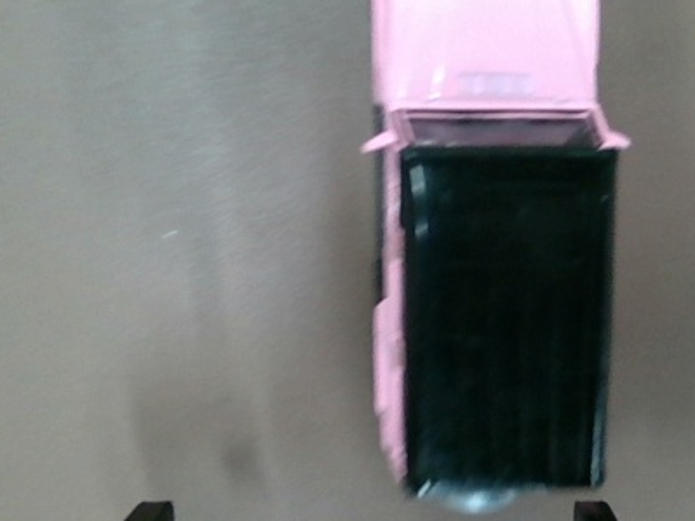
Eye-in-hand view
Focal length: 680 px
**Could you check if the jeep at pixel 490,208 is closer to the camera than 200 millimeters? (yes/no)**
yes

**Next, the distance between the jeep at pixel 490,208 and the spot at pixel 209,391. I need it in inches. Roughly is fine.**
That's roughly 4 inches.

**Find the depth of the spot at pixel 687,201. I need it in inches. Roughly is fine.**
Around 7 inches.

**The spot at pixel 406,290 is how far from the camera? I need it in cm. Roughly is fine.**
Depth: 12 centimeters.

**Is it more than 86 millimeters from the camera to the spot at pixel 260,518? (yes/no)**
yes

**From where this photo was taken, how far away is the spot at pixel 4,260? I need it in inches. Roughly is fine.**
The depth is 7 inches.

